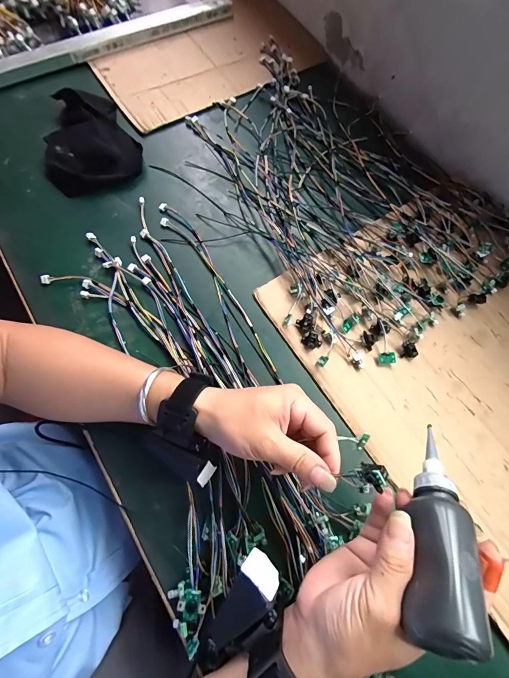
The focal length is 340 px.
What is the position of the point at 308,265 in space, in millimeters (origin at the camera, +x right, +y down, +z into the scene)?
(67, -92, 421)

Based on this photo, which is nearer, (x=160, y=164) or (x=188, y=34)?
(x=160, y=164)

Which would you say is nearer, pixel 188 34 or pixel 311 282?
pixel 311 282

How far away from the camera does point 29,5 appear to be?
57.3 cm

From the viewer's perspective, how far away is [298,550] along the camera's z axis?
1.047 ft

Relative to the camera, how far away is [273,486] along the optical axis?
1.105 ft

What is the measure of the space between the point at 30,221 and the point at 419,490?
548mm

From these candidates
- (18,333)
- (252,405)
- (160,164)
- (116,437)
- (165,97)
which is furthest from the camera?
(165,97)

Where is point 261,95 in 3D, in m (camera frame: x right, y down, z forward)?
(0.012, -0.407, 0.562)

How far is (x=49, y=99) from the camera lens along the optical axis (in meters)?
0.513

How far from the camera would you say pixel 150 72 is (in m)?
0.558

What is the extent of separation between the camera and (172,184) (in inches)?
19.16

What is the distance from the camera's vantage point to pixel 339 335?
398 mm

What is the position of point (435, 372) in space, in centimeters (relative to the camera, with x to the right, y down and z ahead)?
(21.1, 3.8, 39.7)

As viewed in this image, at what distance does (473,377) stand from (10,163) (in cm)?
67.1

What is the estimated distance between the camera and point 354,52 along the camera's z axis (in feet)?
1.872

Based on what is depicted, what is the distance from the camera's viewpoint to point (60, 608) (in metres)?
0.272

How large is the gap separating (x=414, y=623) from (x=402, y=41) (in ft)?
2.256

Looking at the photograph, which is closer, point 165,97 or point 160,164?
point 160,164

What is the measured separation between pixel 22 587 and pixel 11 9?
0.825m

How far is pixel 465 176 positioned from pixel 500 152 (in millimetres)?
62

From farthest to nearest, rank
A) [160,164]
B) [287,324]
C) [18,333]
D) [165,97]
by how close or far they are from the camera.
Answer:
[165,97], [160,164], [287,324], [18,333]

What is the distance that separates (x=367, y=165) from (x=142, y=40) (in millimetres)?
452
